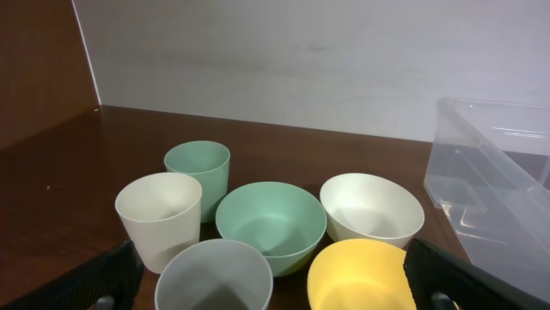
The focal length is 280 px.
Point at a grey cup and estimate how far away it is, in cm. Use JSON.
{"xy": [216, 276], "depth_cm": 22.7}
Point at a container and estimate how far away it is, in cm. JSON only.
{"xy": [487, 180], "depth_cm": 28.2}
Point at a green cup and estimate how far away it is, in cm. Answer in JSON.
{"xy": [198, 158], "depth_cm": 37.0}
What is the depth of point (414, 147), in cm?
57.5
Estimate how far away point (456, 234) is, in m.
0.352
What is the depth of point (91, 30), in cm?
62.4
